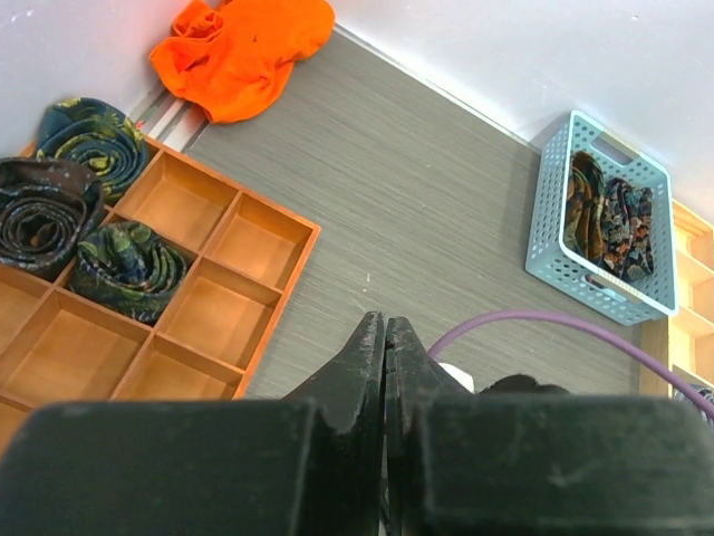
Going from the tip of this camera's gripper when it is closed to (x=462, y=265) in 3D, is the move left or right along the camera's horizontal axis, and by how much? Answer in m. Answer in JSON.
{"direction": "right", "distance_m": 0.131}

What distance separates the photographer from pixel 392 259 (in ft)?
1.927

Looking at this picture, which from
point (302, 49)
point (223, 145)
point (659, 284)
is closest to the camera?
point (223, 145)

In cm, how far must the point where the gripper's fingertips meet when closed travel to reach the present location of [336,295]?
39.1

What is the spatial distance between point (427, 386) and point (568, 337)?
62.0 cm

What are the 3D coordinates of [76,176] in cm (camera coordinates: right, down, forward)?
(-23.3, -7.6, 41.6)

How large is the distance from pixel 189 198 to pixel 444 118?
411 mm

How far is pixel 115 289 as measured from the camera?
15.32 inches

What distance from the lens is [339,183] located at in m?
0.607

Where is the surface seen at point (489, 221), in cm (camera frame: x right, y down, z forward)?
(18.9, -6.6, 67.6)

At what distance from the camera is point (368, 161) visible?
2.103ft

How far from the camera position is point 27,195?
420 mm

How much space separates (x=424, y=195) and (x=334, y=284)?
196 mm

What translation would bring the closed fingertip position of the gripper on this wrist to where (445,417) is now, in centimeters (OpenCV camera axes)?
(-0.2, -0.8, -11.5)

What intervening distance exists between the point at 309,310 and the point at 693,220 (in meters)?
0.721

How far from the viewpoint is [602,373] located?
2.080 feet

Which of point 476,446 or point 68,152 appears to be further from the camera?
point 68,152

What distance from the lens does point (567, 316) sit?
658mm

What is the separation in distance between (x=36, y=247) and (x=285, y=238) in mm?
224

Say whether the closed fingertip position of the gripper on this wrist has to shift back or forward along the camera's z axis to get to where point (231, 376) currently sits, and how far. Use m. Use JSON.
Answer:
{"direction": "forward", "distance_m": 0.286}

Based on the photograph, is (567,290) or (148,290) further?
(567,290)

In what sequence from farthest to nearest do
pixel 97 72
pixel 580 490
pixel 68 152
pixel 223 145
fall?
pixel 223 145, pixel 97 72, pixel 68 152, pixel 580 490

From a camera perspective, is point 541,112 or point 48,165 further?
point 541,112

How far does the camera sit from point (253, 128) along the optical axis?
59.5 centimetres

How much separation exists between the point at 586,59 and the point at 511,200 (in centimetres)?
22.7

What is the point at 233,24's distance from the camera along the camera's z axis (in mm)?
610

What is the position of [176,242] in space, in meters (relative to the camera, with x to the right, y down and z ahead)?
(-0.162, -0.023, 0.448)
